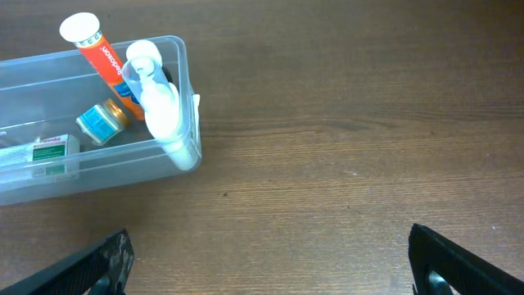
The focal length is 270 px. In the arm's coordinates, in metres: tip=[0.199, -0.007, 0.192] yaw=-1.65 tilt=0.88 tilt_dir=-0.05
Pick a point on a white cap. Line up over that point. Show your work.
White cap: at (80, 24)
Where the gripper would land: (267, 265)
Gap right in the image: about -0.170 m
Gap up in the image: about 0.196 m
Image right, in the arm's axes = (cos(yaw), sin(yaw)) = (cos(-1.65), sin(-1.65)) = (-0.079, -0.997)
Image up, in the arm's axes = (-sin(yaw), cos(yaw)) = (0.997, -0.079)
Move = gap right * image right + gap up * image up = -0.170 * (-0.079, -0.997) + 0.196 * (0.997, -0.079) = (0.209, 0.154) m
Goal = tip + move = (0.199, -0.007) + (0.209, 0.154) = (0.408, 0.147) m
Length of the move = sqrt(0.209^2 + 0.154^2) = 0.260 m
Already lined up (within 0.02 m)? 0.260 >= 0.02, so no
